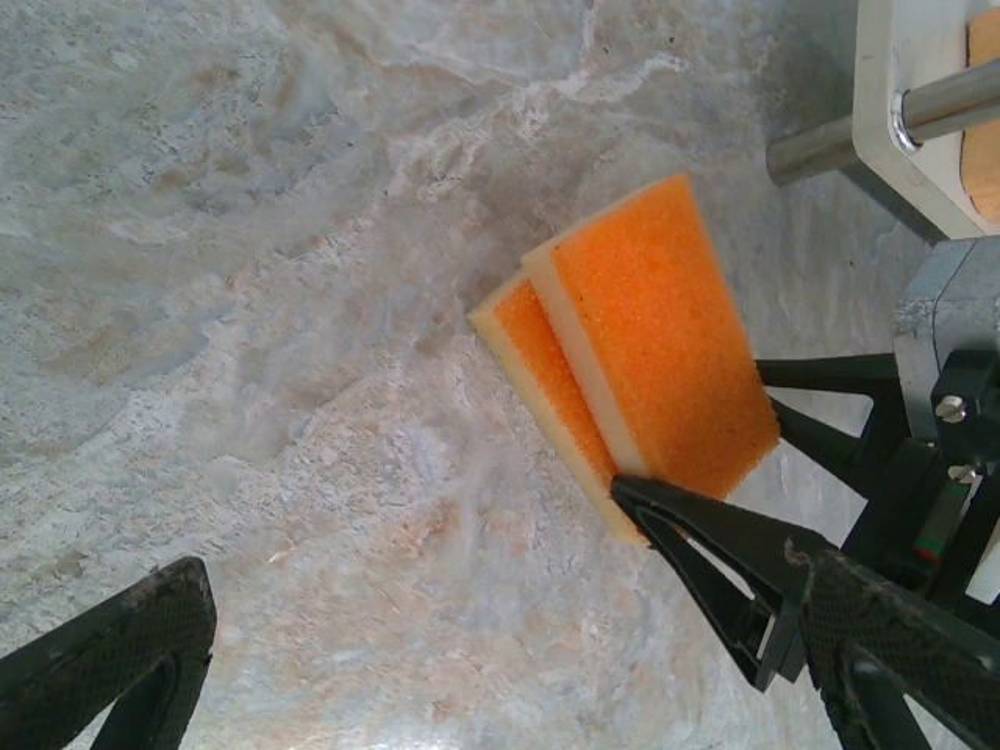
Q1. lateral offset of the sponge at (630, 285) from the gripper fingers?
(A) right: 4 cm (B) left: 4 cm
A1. (A)

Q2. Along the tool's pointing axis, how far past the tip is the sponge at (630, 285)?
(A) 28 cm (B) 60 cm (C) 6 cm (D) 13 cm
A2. (D)

